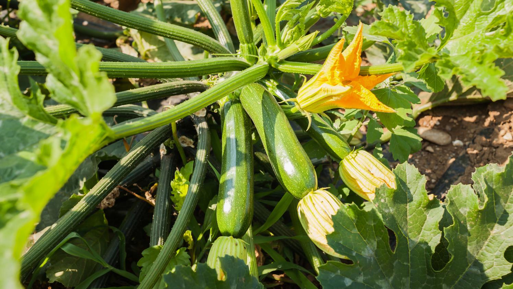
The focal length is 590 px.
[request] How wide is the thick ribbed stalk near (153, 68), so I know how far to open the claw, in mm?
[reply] Around 16 mm.
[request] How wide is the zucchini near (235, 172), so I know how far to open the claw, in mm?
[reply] Around 35 mm.
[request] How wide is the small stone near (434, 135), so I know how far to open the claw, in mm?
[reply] Around 23 mm.
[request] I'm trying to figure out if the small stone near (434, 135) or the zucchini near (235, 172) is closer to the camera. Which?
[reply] The zucchini.
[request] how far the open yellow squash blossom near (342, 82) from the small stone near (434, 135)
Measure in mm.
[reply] Around 396 mm.
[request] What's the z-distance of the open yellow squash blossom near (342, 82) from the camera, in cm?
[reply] Around 61.7 cm.
